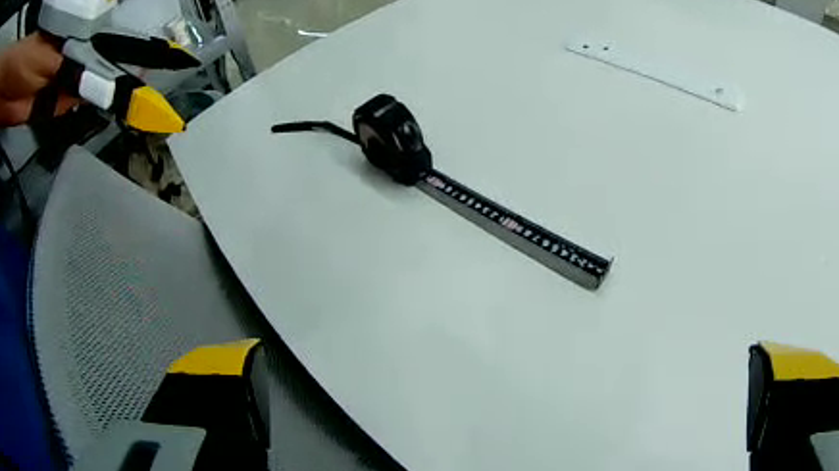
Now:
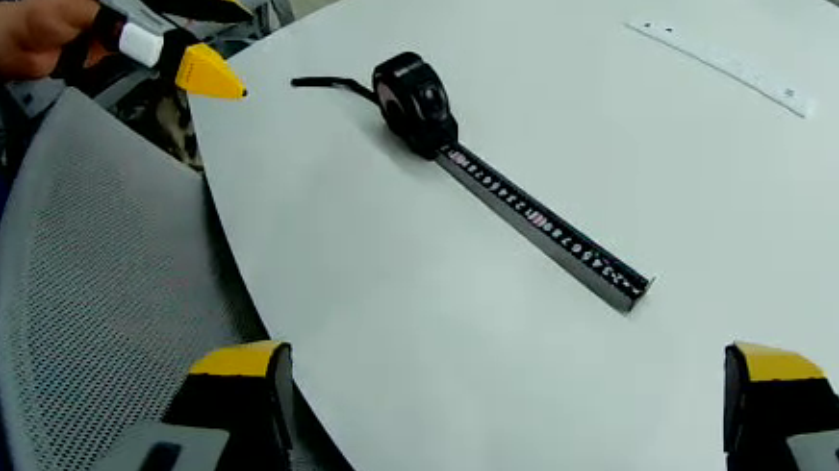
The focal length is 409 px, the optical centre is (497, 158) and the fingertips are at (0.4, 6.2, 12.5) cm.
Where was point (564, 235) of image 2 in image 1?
[534, 234]
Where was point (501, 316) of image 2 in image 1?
[490, 306]
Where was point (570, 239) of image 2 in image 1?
[539, 236]
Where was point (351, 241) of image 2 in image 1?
[352, 262]
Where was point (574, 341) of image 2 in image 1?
[554, 319]
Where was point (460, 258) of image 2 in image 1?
[445, 266]
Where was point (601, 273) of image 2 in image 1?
[569, 261]
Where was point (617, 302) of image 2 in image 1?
[585, 282]
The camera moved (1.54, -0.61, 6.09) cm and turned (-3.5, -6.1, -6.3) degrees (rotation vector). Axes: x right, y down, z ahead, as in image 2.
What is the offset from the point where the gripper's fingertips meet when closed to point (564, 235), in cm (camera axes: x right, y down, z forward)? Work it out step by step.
In image 1: (534, 234)
Lens distortion: small
Corrected for the turn = (534, 234) rotated by (3.5, 6.1, 6.3) degrees = (571, 215)
Parallax in y = 215 - 235 = -20 px
Pixels from centre = 215 - 158 = 57 px
Depth = (focal length * move down - pixels from centre * move ahead) / parallax = (409 * (-0.61) - 57 * 6.09) / (-20) = (-249.49 - 347.13) / (-20) = -596.62 / (-20) = 29.8 cm
Right of the camera: about 5.0 cm
Down from the camera: about 5.8 cm
From the fingertips = (right, down, depth) - fingertips = (5.0, 5.8, 29.8) - (0.4, 6.2, 12.5) = (4.6, -0.4, 17.3) cm
Would the fingertips close on that exact spot? no
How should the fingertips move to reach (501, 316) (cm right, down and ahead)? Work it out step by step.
In image 1: (490, 306)
Lens distortion: small
Corrected for the turn = (490, 306) rotated by (3.5, 6.1, 6.3) degrees = (519, 279)
Parallax in y = 279 - 316 = -37 px
Pixels from centre = 279 - 158 = 121 px
Depth = (focal length * move down - pixels from centre * move ahead) / parallax = (409 * (-0.61) - 121 * 6.09) / (-37) = (-249.49 - 736.89) / (-37) = -986.38 / (-37) = 26.7 cm
Right of the camera: about 0.3 cm
Down from the camera: about 10.9 cm
From the fingertips = (right, down, depth) - fingertips = (0.3, 10.9, 26.7) - (0.4, 6.2, 12.5) = (-0.1, 4.7, 14.2) cm
Would the fingertips close on that exact spot? no
